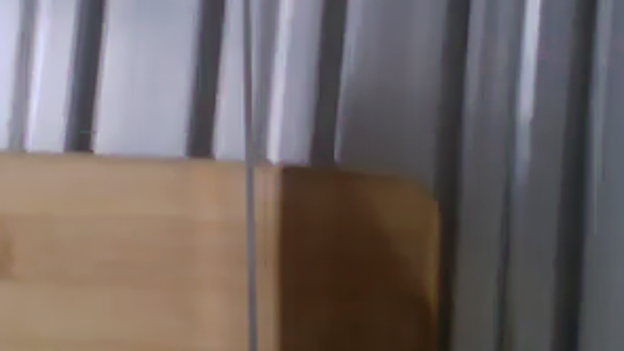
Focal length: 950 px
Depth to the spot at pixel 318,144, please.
31 cm
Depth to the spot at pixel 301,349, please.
29 cm
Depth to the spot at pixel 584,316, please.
30 cm
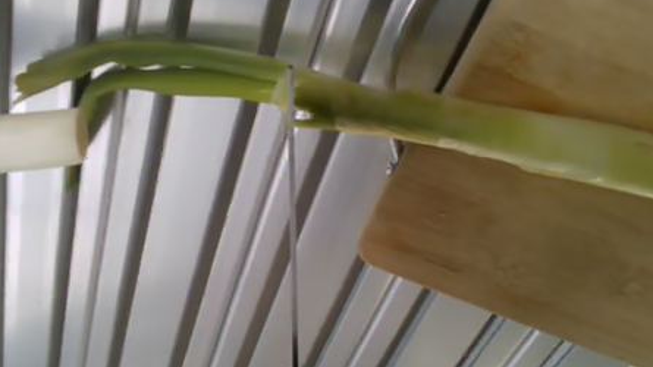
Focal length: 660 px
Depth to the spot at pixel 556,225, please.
30 cm
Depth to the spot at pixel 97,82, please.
29 cm
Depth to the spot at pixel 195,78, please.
28 cm
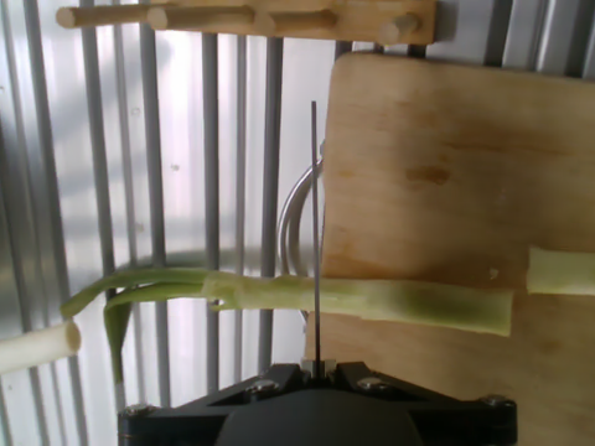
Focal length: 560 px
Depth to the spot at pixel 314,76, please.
31 cm
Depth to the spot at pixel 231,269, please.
38 cm
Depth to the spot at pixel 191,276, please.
37 cm
